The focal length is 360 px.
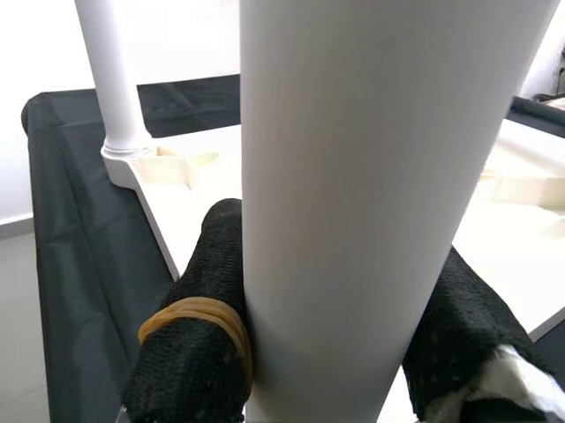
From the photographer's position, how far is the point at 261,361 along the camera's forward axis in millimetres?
66

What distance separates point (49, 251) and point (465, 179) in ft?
0.967

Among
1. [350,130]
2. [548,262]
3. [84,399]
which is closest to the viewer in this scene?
[350,130]

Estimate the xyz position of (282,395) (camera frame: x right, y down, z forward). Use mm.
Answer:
(0, 36, 68)

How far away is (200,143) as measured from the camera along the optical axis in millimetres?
380

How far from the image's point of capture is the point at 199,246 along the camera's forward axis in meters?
0.074

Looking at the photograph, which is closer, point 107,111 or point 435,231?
point 435,231

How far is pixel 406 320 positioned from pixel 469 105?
0.035m

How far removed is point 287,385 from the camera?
6.6 cm

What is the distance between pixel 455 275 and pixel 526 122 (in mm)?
576

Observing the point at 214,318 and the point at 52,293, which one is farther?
the point at 52,293

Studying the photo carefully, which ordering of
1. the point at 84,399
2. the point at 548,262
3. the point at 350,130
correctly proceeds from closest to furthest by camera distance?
1. the point at 350,130
2. the point at 84,399
3. the point at 548,262

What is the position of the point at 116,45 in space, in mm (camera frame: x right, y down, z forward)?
(-124, -119, 261)

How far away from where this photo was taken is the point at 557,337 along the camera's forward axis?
21.6cm

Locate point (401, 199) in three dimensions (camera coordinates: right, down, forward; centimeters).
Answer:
(1.9, -0.1, 5.7)

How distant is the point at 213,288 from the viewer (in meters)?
0.062

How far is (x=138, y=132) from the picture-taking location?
0.297m

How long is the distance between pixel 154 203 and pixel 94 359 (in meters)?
0.129

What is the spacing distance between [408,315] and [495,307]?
16 mm

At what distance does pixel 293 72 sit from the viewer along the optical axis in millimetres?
50

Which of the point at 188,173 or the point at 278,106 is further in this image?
the point at 188,173

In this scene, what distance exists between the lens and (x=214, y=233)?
7.5 centimetres

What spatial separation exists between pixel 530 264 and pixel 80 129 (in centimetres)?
49.4
